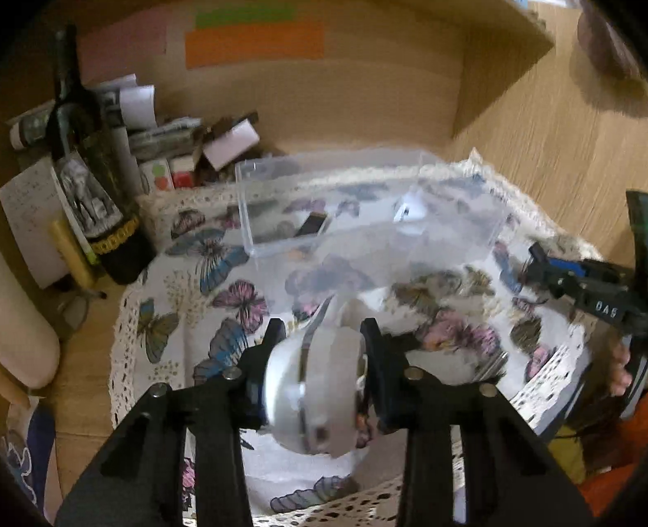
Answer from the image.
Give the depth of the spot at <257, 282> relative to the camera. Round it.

around 22 centimeters

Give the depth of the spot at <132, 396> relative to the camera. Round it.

around 13 centimeters

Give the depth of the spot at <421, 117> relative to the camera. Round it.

around 42 centimeters

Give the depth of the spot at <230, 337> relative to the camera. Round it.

around 18 centimeters

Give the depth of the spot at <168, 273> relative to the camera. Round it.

around 22 centimeters

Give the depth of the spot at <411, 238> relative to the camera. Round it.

around 19 centimeters

